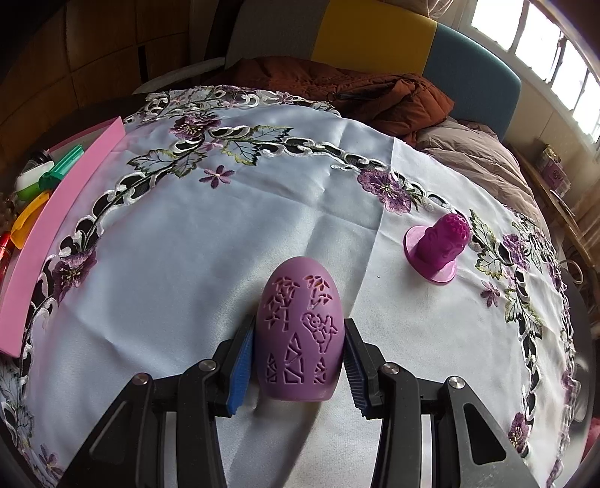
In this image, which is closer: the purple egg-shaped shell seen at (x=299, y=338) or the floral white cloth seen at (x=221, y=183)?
The purple egg-shaped shell
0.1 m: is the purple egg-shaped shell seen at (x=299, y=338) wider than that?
No
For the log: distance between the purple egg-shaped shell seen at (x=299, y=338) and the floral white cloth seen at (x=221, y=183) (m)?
0.135 m
